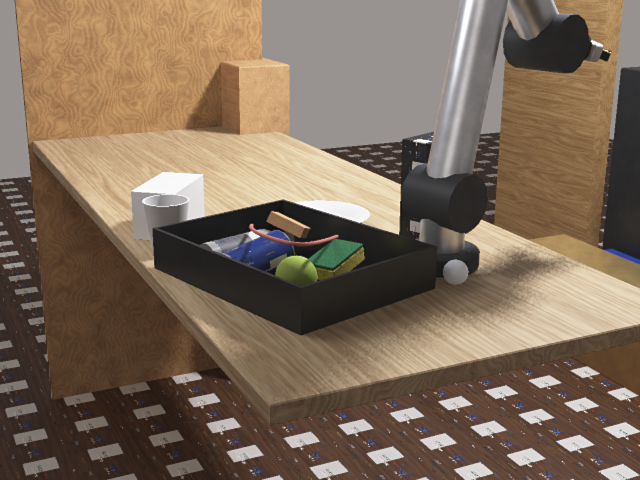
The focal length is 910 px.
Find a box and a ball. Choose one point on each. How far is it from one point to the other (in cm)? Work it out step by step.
Box: at (288, 224), depth: about 164.0 cm
Ball: at (455, 272), depth: about 153.1 cm
Gap across the image: about 29.6 cm
Depth gap = 164.0 - 153.1 = 10.9 cm
Distance = sqrt(gap across the image^2 + depth gap^2) = sqrt(29.6^2 + 10.9^2) = 31.5 cm
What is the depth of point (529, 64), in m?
1.65
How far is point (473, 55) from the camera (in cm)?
153.5
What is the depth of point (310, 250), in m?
1.72
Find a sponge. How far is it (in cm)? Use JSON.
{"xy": [337, 258], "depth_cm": 152.1}
